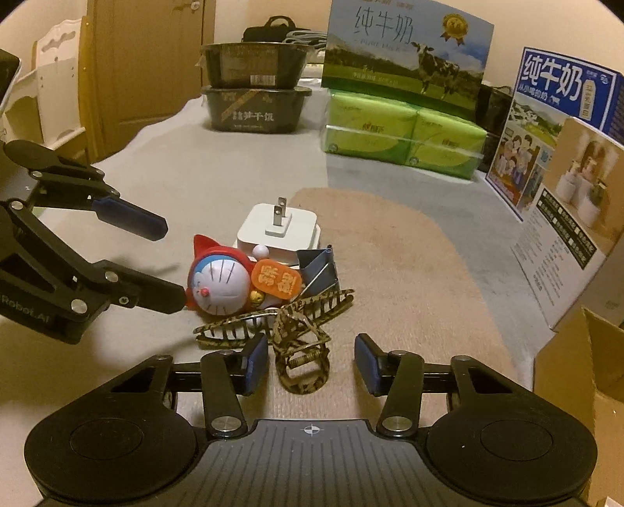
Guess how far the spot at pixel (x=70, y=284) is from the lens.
88 millimeters
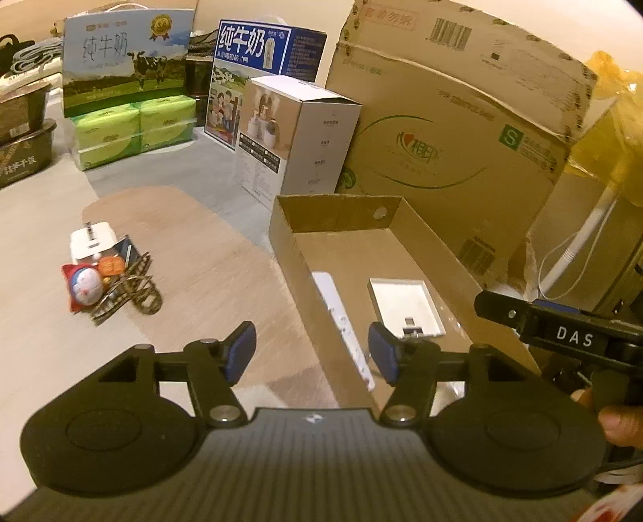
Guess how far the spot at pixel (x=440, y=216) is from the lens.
430 millimeters
